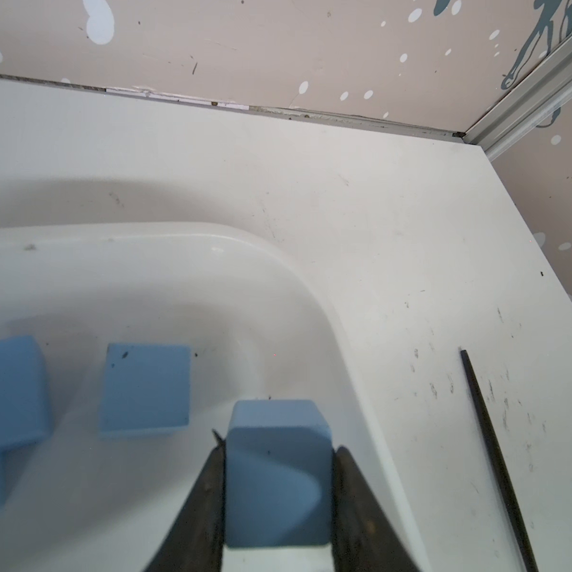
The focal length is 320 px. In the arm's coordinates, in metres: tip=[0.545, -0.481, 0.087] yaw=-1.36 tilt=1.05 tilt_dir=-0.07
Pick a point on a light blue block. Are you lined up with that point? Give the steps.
Light blue block: at (278, 439)
Where the gripper would land if lowered vertically: (278, 461)
Offset right in the picture ~ -0.004 m
Offset up in the picture ~ 0.004 m
Picture right, in the arm's axes = (cos(yaw), sin(yaw)) = (cos(-1.36), sin(-1.36)) = (0.209, -0.978)
Picture up, in the arm's axes = (-sin(yaw), cos(yaw)) = (0.978, 0.209)
Move = offset right * picture right + offset up * picture up = -0.004 * (0.209, -0.978) + 0.004 * (0.978, 0.209) = (0.003, 0.005) m
Goal = tip + move = (0.545, -0.481) + (0.003, 0.005) = (0.548, -0.476) m
Distance to move = sqrt(0.003**2 + 0.005**2) = 0.006 m
Lined up (within 0.02 m)? 0.006 < 0.02, so yes
